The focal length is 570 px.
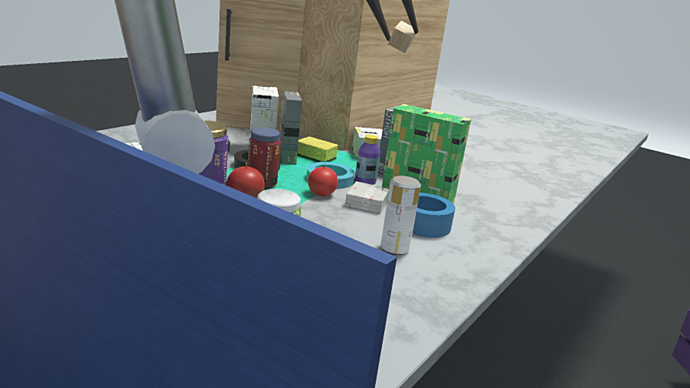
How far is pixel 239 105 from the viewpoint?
63.23 inches

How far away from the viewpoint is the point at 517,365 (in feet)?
6.28

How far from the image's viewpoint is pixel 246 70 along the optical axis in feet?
5.15

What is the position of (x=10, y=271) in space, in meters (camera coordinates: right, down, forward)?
(-0.594, 0.137, 1.017)

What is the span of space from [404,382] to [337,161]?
820 millimetres

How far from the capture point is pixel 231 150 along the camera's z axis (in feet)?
4.75

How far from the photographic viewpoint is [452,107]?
2231 mm

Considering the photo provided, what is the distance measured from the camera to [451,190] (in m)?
1.23

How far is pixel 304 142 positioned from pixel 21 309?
721 millimetres

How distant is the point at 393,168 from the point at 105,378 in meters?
0.70

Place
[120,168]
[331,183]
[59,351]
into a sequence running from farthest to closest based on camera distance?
1. [331,183]
2. [59,351]
3. [120,168]

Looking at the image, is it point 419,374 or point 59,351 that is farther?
point 59,351

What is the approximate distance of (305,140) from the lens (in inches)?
57.56

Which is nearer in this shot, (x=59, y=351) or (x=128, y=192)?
(x=128, y=192)

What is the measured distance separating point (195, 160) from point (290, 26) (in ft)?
2.47

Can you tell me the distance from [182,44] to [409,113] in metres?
0.52

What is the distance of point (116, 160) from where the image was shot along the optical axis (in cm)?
74.3

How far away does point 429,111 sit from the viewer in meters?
1.24

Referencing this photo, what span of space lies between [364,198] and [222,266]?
0.55m

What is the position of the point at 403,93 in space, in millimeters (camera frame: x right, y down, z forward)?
(173, -298, 1702)

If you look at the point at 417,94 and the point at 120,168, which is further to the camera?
the point at 417,94

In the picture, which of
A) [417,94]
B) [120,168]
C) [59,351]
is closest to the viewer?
[120,168]

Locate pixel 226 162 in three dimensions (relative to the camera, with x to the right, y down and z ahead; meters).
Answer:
(-0.234, -0.061, 1.127)
